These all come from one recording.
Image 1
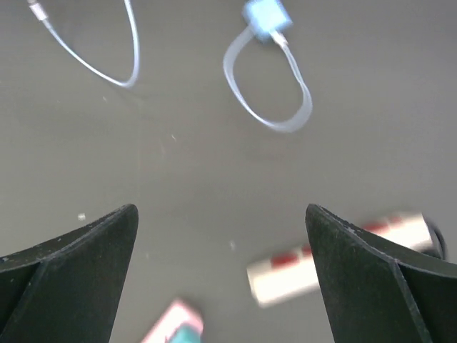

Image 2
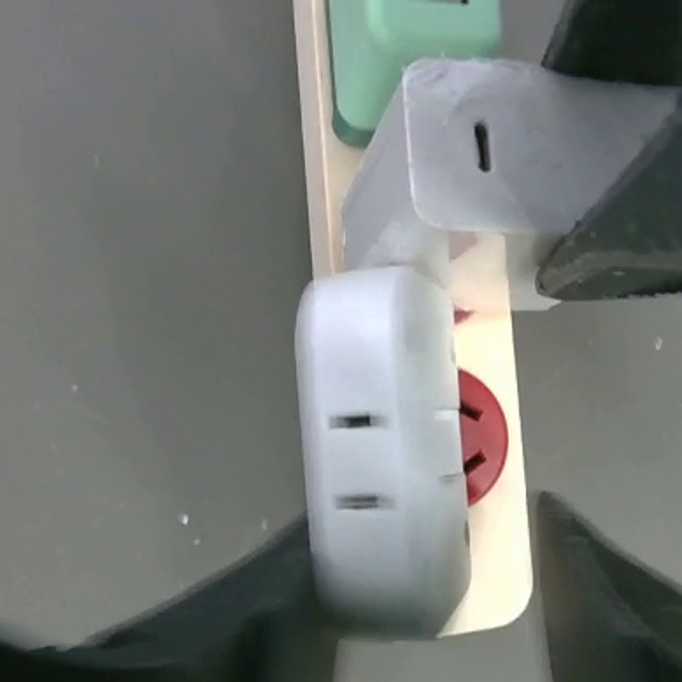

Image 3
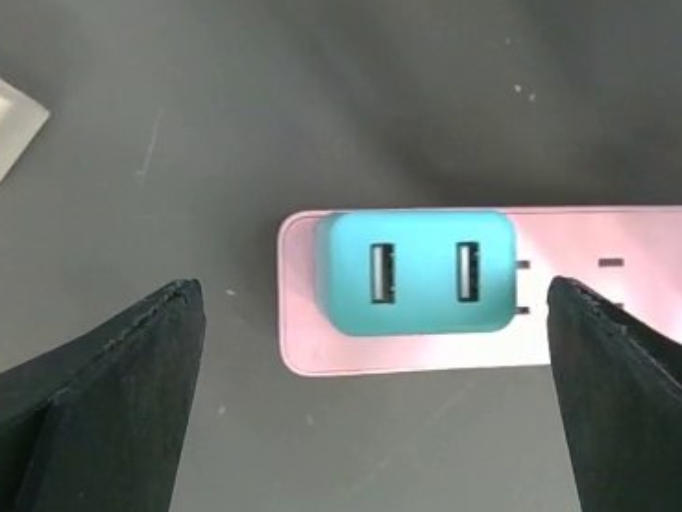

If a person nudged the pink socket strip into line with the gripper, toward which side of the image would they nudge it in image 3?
left

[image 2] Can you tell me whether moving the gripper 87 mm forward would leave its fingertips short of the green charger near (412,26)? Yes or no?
no

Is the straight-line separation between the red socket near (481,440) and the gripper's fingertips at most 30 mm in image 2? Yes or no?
yes

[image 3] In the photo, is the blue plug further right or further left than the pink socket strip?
left

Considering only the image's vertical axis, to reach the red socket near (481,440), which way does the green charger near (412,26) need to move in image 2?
down

